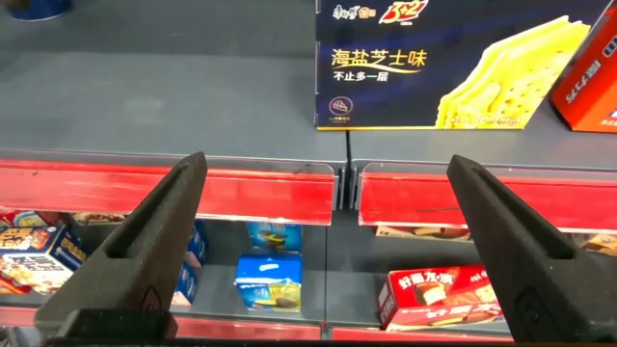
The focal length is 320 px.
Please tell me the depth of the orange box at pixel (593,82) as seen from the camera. 21.0 cm
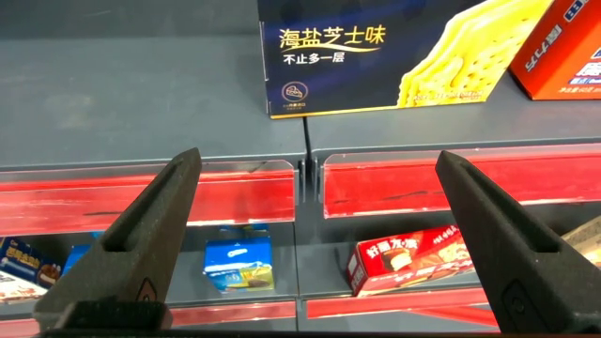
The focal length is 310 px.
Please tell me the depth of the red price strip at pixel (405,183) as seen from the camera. 19.8 cm
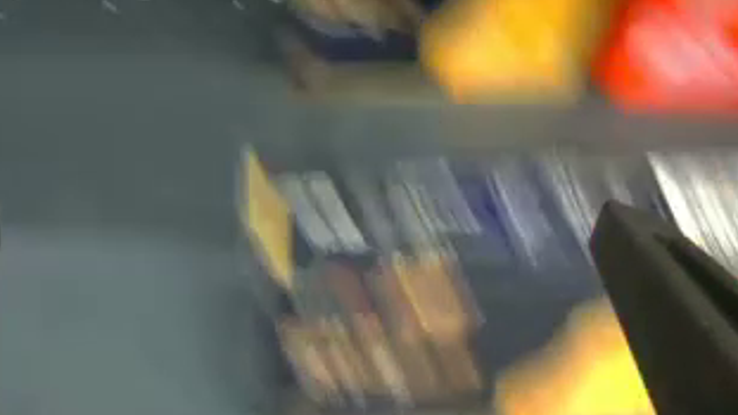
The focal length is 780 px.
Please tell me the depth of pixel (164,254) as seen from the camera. 35.1 cm
